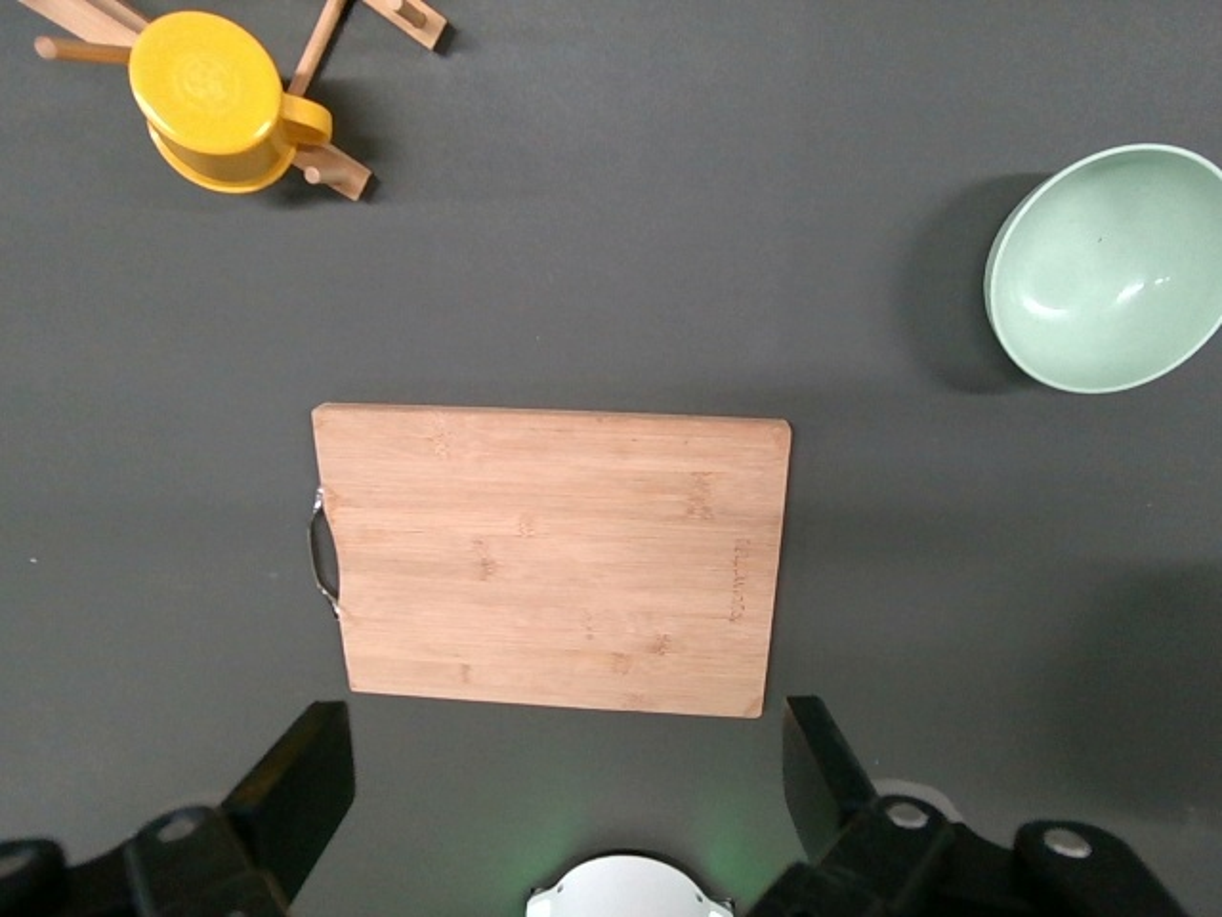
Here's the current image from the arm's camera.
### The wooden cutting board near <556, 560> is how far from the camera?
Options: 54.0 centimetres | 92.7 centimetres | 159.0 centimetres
54.0 centimetres

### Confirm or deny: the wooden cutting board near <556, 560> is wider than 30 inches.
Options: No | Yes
No

